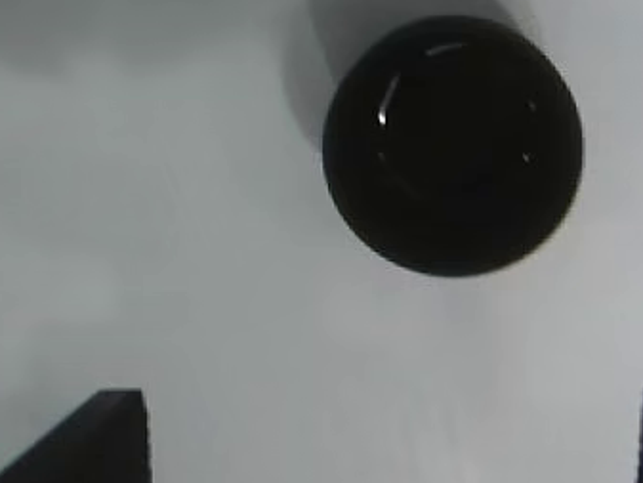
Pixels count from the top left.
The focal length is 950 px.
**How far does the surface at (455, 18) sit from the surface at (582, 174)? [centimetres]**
4.9 centimetres

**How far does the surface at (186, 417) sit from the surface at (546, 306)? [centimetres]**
9.6 centimetres

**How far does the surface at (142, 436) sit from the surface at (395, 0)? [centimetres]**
12.3 centimetres

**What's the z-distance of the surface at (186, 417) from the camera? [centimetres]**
25.0 centimetres

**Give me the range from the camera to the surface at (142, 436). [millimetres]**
119 millimetres

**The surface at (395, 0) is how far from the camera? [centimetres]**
20.7 centimetres

